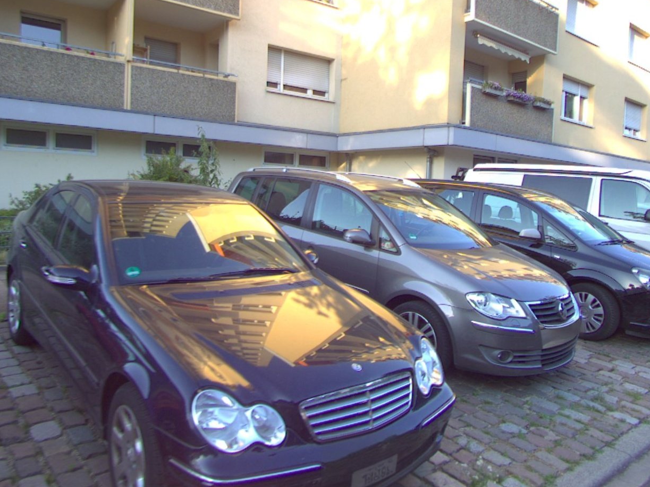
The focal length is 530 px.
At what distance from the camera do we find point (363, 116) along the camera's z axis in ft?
50.6

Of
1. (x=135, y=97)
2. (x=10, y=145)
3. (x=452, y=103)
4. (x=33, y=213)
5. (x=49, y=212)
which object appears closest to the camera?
(x=49, y=212)

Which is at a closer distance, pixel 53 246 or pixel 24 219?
pixel 53 246

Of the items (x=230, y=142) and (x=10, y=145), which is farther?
(x=230, y=142)

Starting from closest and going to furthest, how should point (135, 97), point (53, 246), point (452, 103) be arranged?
point (53, 246) → point (135, 97) → point (452, 103)

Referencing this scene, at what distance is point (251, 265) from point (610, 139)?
20.1m

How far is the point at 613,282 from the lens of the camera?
6.12 m

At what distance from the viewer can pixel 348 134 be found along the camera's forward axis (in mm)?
14923

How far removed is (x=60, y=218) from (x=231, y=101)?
10.3 meters

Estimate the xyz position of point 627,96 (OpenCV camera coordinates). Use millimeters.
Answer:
(11399, -5384, 20490)

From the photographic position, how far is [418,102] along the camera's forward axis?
14.0 meters

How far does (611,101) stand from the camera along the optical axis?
19.6 m

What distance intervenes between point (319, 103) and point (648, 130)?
49.5ft

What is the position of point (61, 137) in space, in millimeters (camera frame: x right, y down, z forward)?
(-5951, -2294, 11419)

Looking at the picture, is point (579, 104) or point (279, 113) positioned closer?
point (279, 113)

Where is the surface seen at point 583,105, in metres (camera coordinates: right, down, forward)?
(8.91, -4.62, 18.69)

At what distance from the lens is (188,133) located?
12390mm

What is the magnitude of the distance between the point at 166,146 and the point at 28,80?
3.44m

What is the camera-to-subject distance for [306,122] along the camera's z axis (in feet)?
50.5

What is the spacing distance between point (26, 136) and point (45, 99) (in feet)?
3.70

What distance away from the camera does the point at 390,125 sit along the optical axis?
14.7 metres

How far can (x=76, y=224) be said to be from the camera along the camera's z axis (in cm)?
345

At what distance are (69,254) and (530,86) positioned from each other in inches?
640
